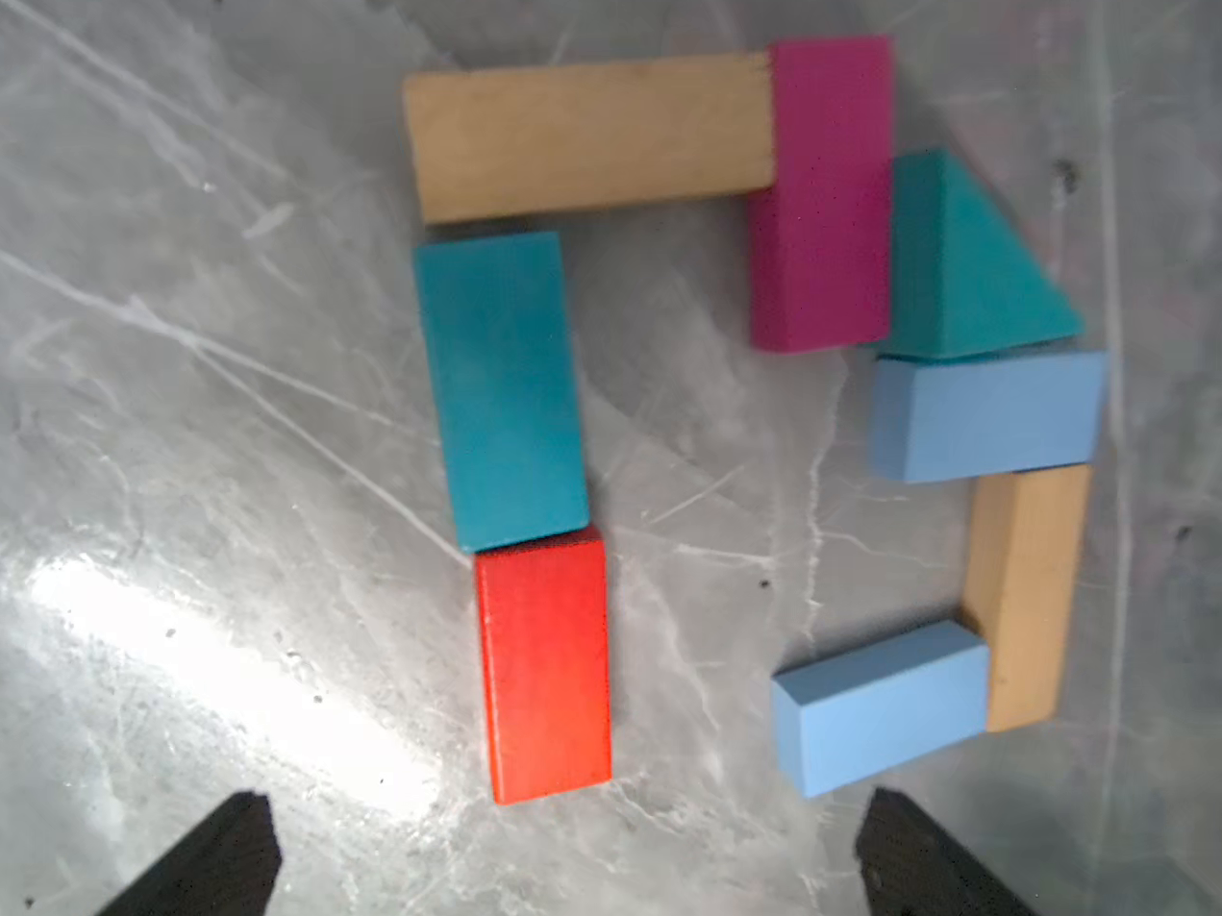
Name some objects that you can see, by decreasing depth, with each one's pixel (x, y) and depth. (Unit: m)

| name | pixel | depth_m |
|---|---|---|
| wooden block | [1026, 530] | 0.177 |
| light blue block | [859, 714] | 0.176 |
| light blue block | [930, 422] | 0.160 |
| red block | [542, 605] | 0.146 |
| magenta block | [821, 235] | 0.144 |
| teal triangular block | [964, 284] | 0.139 |
| light blue block | [493, 315] | 0.131 |
| wooden block | [502, 142] | 0.125 |

